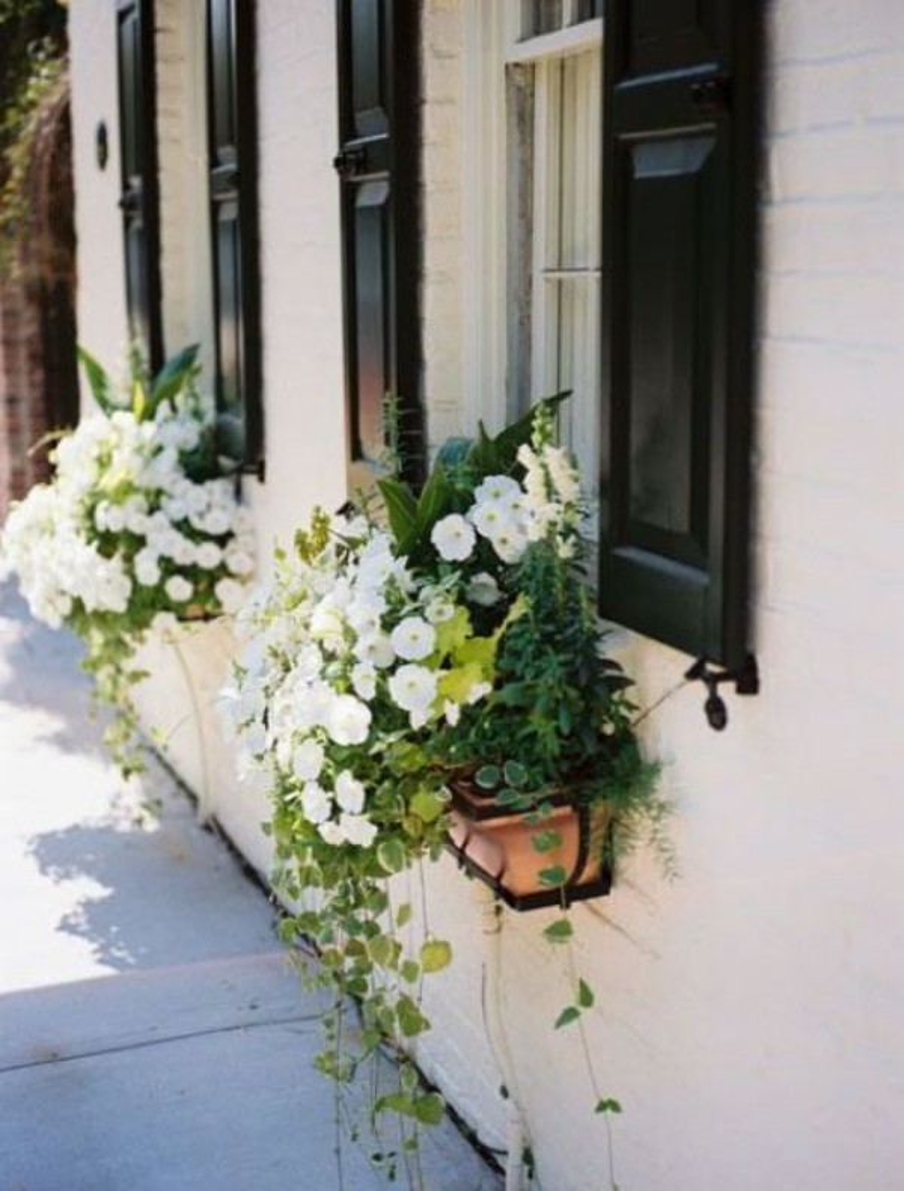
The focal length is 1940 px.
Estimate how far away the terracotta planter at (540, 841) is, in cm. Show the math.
Edges: (446, 846), (611, 846)
Real span ≈ 27.6 cm
Apparent span = 611 − 446 = 165 px
Depth = focal length × real span ÷ apparent span = 1940 × 27.6 ÷ 165 = 324.5 cm
